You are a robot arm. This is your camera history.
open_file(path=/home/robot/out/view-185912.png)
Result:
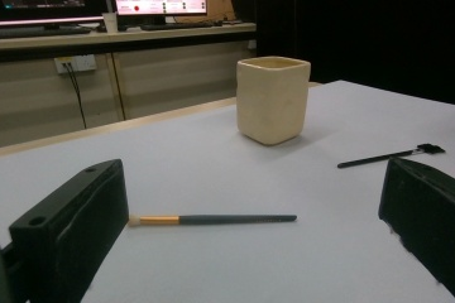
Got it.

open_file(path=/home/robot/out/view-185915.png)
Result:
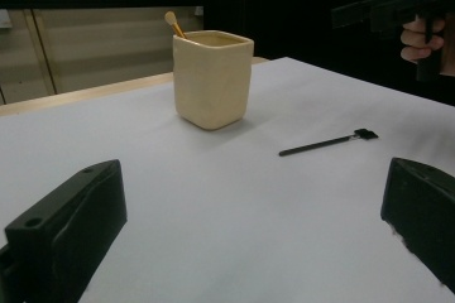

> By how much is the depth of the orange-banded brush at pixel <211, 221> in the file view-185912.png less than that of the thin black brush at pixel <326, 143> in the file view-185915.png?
10.5 cm
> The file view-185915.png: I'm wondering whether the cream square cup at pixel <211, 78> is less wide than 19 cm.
Yep
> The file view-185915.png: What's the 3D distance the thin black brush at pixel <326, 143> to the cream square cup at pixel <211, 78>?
17.1 cm
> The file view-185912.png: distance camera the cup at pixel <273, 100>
35.8 cm
